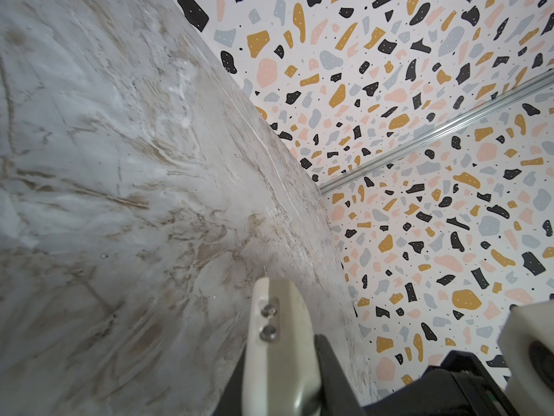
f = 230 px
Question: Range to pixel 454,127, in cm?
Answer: 77.9 centimetres

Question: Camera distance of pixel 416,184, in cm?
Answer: 79.9 centimetres

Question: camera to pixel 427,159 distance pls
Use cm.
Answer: 80.5 centimetres

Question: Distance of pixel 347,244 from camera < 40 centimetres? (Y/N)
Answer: N

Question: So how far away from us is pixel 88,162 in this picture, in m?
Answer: 0.177 metres

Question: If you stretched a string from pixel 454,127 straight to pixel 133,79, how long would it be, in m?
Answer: 0.926 metres

